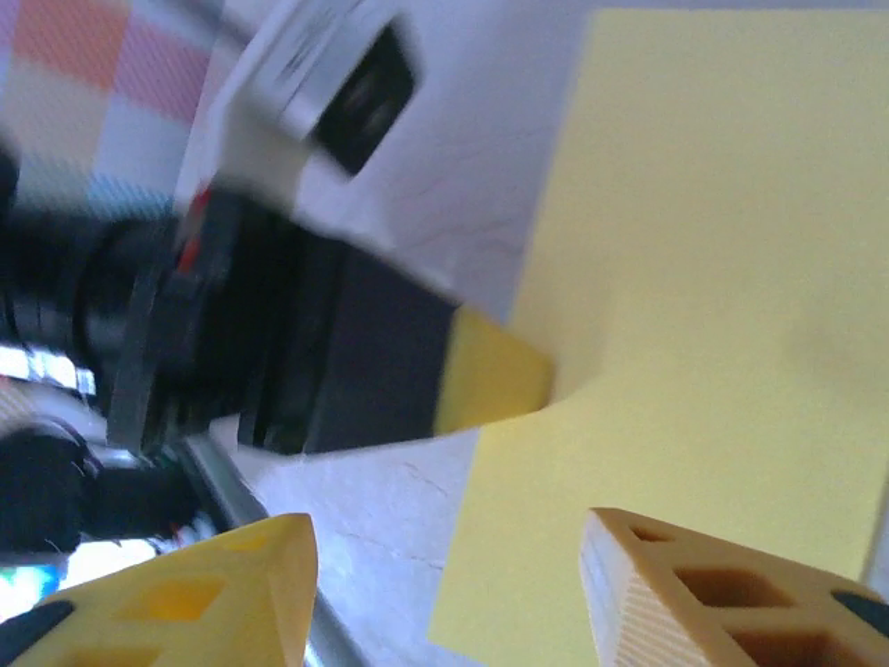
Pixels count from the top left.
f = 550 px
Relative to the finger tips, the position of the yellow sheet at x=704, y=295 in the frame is higher.
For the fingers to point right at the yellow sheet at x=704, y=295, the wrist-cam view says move up.
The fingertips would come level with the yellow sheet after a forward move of 86 millimeters.
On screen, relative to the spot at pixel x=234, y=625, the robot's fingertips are higher.
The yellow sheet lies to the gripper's right.
